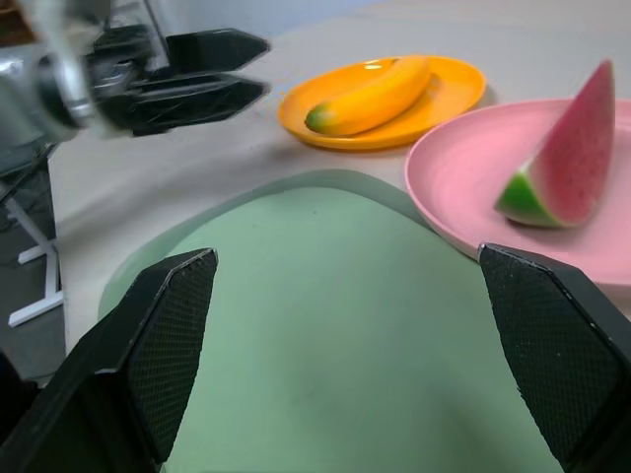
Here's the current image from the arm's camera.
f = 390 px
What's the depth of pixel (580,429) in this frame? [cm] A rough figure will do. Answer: Roughly 6 cm.
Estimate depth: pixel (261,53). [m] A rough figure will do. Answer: Roughly 0.29 m.
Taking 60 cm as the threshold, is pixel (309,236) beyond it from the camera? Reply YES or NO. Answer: NO.
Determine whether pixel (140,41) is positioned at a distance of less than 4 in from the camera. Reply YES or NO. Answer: NO.
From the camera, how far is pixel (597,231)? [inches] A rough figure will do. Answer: Roughly 8 in.
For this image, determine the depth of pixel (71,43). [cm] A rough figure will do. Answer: Roughly 22 cm.
